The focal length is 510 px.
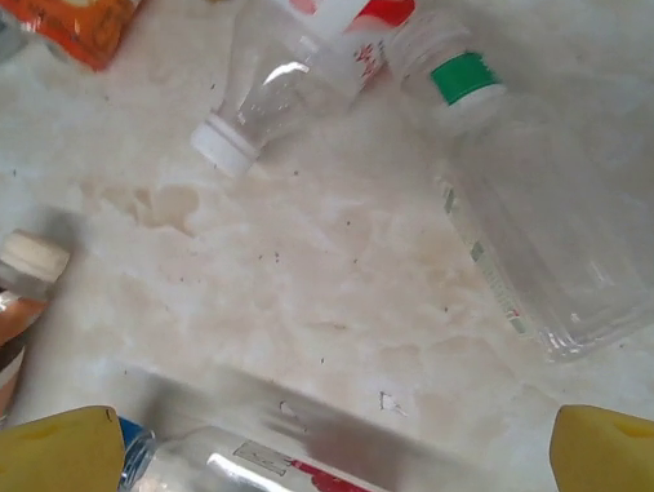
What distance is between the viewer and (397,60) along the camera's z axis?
24.1 centimetres

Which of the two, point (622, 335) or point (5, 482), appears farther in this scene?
point (622, 335)

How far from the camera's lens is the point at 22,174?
1.002ft

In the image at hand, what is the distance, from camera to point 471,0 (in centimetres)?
26.9

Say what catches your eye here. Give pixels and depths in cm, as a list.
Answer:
- flattened green-capped bottle (539,247): 19.8 cm

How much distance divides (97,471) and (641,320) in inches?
7.17

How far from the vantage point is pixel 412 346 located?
0.253 m

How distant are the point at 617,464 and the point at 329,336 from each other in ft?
0.629

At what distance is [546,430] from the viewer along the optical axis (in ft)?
0.777

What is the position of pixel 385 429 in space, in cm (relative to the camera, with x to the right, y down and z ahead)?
(2.9, 9.0, 25.0)

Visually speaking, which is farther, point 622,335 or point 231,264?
point 231,264

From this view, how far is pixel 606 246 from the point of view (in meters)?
0.194

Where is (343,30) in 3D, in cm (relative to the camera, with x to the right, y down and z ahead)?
(0.7, -9.4, 22.0)

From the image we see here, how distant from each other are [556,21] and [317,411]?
23.6 cm

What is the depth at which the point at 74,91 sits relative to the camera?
12.07 inches

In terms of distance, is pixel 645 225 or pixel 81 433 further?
pixel 645 225

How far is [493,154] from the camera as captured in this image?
0.216 m

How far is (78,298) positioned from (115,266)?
0.094 feet
